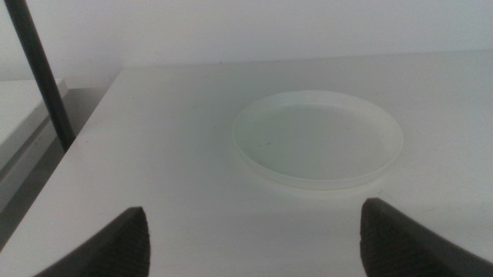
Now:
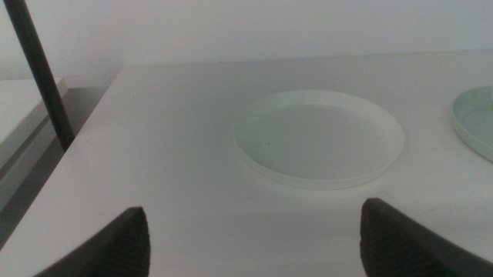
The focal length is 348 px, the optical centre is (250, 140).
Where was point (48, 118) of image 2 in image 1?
[48, 118]
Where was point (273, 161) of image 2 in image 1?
[273, 161]
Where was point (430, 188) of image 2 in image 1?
[430, 189]
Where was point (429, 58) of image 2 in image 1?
[429, 59]
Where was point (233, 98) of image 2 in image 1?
[233, 99]
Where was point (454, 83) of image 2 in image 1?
[454, 83]
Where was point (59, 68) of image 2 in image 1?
[60, 68]
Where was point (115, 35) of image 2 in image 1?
[116, 35]
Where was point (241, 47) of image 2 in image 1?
[241, 48]
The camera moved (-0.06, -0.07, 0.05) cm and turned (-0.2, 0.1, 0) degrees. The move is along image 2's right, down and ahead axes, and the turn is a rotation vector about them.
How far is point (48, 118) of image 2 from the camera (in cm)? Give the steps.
Same point in image 1: (48, 118)
Lens distortion: small
Without the rotation = (48, 118) rotated by (0.2, -0.1, 0) degrees = (47, 117)
Disparity in x = 47 - 48 = -1 px, too small to triangulate
Depth by eye ~ 51.7 cm
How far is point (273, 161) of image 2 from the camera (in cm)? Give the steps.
Same point in image 1: (273, 161)
Lens distortion: small
Without the rotation = (273, 161) rotated by (0.2, -0.1, 0) degrees = (272, 160)
Disparity in x = 272 - 273 = -1 px, too small to triangulate
Depth by eye ~ 37.4 cm
